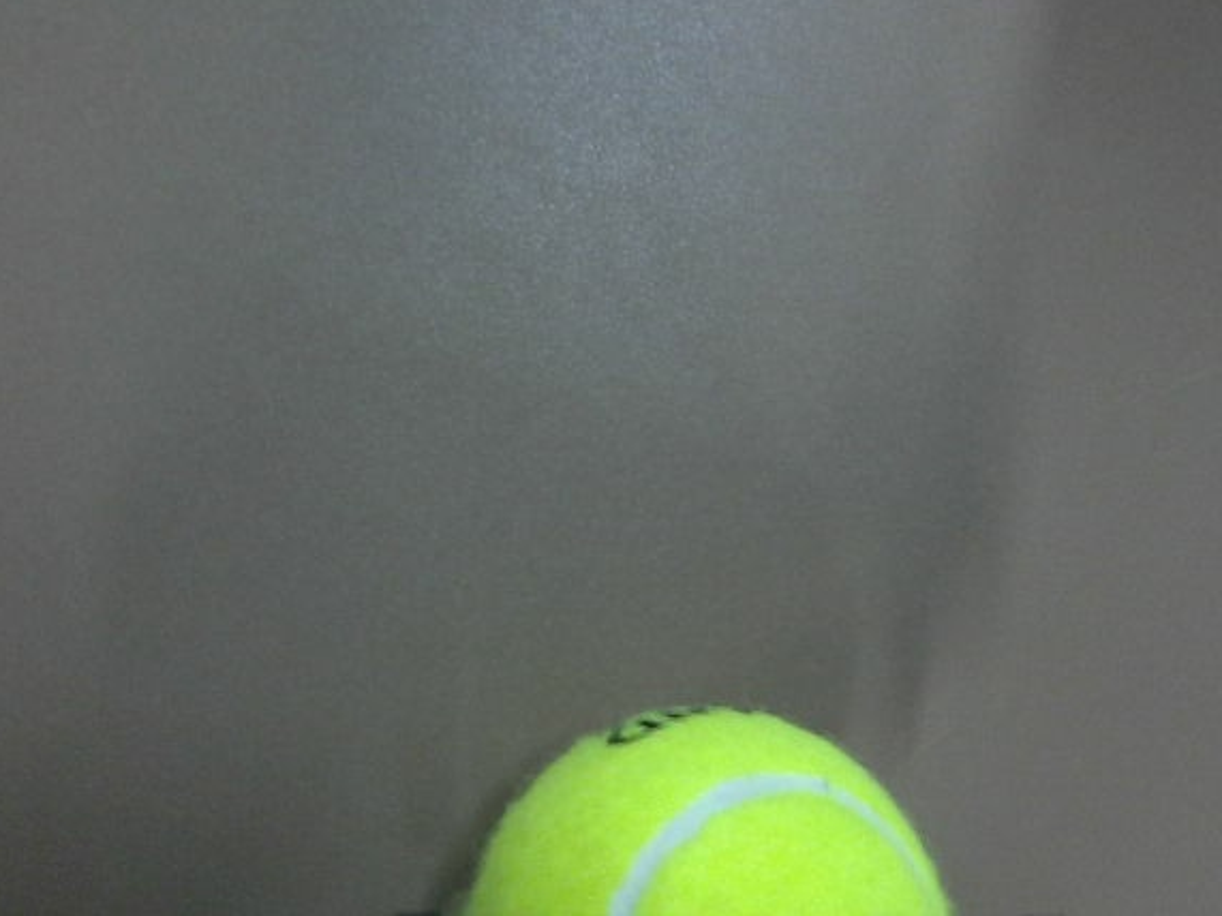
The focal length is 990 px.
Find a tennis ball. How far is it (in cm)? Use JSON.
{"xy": [705, 810], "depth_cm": 12.8}
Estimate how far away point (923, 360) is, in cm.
19.8
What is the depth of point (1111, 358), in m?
0.208
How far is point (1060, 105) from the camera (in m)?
0.211
